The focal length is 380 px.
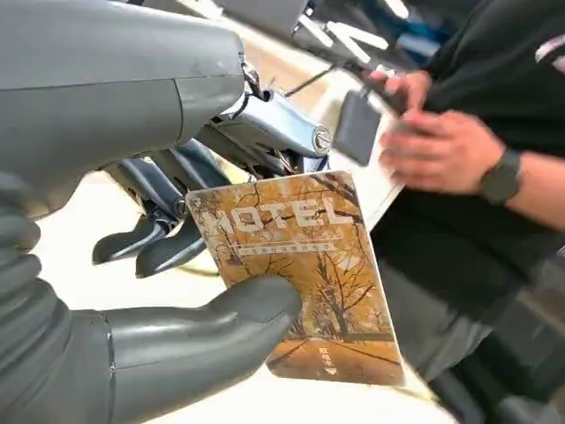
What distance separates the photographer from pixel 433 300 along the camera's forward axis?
58.4 cm

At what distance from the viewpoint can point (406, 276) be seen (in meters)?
0.608

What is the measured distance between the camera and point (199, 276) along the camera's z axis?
397 mm

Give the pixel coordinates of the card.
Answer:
[299,266]

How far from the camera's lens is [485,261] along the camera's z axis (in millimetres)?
546

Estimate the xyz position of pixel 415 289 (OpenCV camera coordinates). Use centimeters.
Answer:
(21.0, 12.2, 59.8)

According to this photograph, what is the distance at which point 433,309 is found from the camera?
0.584 metres

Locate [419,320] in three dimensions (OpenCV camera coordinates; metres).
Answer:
(0.216, 0.170, 0.594)

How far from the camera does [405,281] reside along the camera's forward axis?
607 mm

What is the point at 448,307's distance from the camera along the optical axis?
0.576 m

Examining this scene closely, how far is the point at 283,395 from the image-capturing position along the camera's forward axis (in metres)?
0.312
